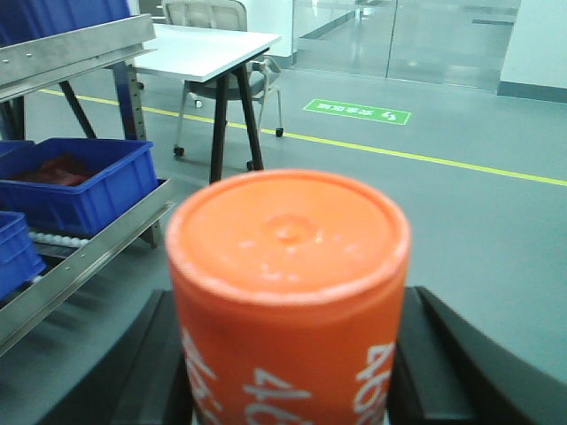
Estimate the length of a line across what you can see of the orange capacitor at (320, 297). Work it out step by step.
True size ≈ 4.1 cm
Opposite edges: (174, 297), (403, 297)
Size in the image = 403 - 174 = 229 px
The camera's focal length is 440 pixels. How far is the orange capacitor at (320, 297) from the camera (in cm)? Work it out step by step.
Depth = focal length * true size / size in the image = 440 * 4.1 / 229 = 7.9 cm
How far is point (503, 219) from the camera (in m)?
2.085
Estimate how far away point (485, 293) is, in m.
1.653
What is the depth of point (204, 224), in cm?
8.5
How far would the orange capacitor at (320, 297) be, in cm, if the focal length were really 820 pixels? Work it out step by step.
Depth = focal length * true size / size in the image = 820 * 4.1 / 229 = 14.7 cm
